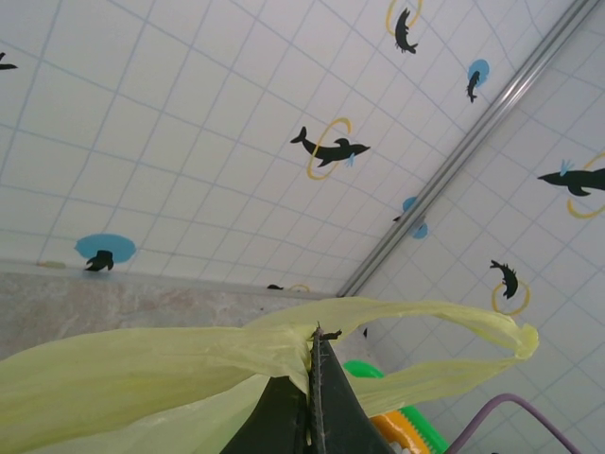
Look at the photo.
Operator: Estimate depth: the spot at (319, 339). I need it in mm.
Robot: 87 mm
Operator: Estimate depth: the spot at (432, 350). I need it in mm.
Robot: 849 mm
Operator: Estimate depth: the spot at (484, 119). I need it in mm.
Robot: 835 mm
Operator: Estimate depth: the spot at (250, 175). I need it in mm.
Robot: 644 mm
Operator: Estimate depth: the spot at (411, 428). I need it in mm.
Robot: 539 mm
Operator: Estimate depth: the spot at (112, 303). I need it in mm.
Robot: 550 mm
